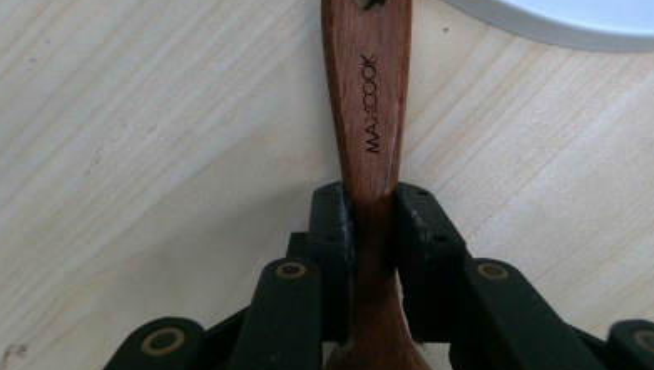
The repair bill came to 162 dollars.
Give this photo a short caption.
Gripper holding a wooden utensil

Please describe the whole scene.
A dark two-fingered gripper holds a reddish-brown wooden utensil by its handle, which is marked MAXCOOK. The surface below is pale with a wood grain. Part of a white, rounded object shows in the top right corner.

If I drew a straight line from pixel (x=69, y=318) to the brown wooden spoon at pixel (x=368, y=116), how long would it be? Measure in metres. Tell me briefly.
It's about 0.114m.

How far off is the brown wooden spoon at pixel (x=368, y=116) from whoever took this picture? Measure in metres. Tell me briefly.
It's 0.084m away.

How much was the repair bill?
162 dollars

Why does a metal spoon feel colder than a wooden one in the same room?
Metal conducts heat away from your hand faster than wood does.

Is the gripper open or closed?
Closed around a wooden handle

How far is pixel (x=171, y=89) from me, looking through this camera? Measure in metres. Tell me briefly.
About 0.108m.

